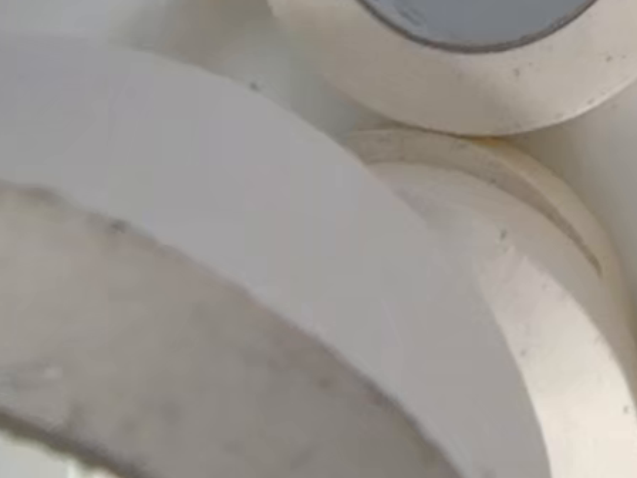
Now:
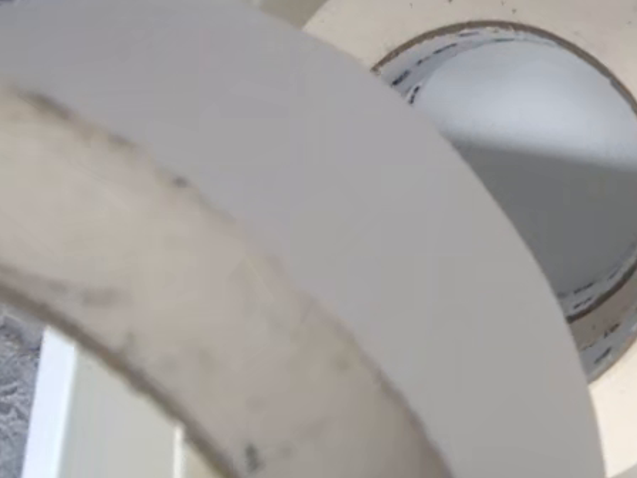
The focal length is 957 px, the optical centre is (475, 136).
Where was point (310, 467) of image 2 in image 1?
moved
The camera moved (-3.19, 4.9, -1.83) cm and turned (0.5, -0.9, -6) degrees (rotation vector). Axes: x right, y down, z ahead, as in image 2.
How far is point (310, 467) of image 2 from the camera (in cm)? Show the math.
Same point in image 1: it moved, so can't triangulate
Depth by eye: about 7.6 cm
